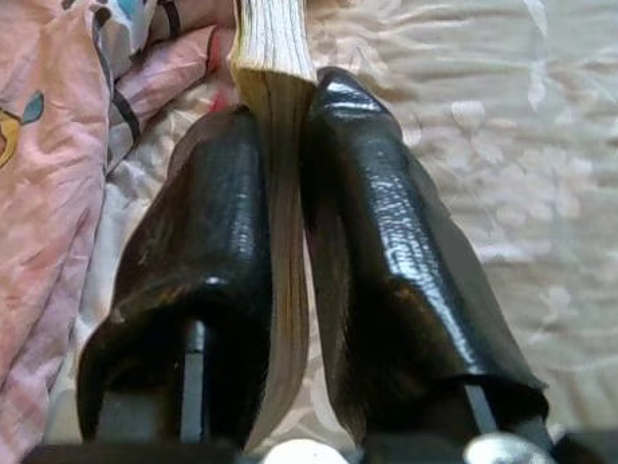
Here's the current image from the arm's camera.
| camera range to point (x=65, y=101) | 38.3 cm |
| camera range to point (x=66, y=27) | 41.1 cm |
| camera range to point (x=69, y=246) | 35.8 cm |
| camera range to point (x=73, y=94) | 38.4 cm |
